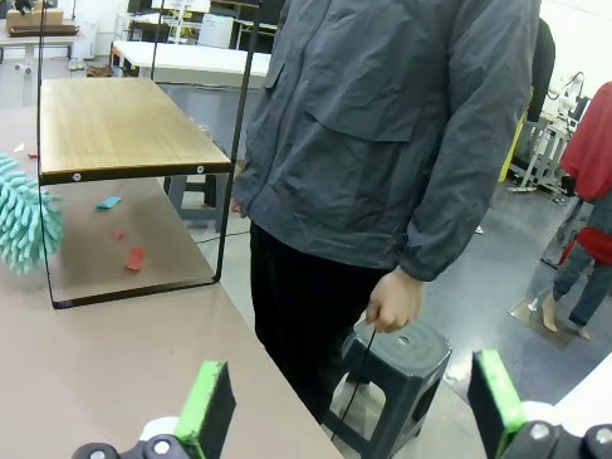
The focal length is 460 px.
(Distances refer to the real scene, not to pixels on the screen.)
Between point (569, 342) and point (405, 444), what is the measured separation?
1299mm

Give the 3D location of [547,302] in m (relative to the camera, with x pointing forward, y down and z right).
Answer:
(2.193, 0.394, 1.306)

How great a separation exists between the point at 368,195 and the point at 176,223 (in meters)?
0.290

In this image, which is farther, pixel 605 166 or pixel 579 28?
pixel 579 28

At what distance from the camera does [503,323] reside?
7.005 feet

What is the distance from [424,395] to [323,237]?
2.741 ft

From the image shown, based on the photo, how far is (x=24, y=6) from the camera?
1.795 meters

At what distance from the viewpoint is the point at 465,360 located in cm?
183.3

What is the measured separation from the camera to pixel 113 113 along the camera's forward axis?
554 millimetres

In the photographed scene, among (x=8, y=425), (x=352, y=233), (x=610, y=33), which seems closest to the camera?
(x=8, y=425)

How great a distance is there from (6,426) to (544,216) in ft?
14.147

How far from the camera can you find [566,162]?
6.570 feet

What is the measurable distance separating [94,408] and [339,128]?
0.456 metres

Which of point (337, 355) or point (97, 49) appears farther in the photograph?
point (97, 49)

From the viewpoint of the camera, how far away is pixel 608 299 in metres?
2.652

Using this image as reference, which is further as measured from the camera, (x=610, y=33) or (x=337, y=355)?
(x=610, y=33)

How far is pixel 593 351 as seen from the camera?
206.6 cm

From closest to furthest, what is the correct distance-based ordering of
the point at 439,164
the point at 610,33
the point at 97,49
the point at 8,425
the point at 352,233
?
the point at 8,425, the point at 439,164, the point at 352,233, the point at 610,33, the point at 97,49

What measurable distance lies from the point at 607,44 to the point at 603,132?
3.894 metres

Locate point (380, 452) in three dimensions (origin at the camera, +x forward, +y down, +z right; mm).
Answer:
(1227, 665, 215)

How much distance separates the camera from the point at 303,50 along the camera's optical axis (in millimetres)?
659

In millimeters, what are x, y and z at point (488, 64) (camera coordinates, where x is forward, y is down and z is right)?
(486, -198, 215)

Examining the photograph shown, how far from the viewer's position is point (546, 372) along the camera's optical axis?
184.5 cm
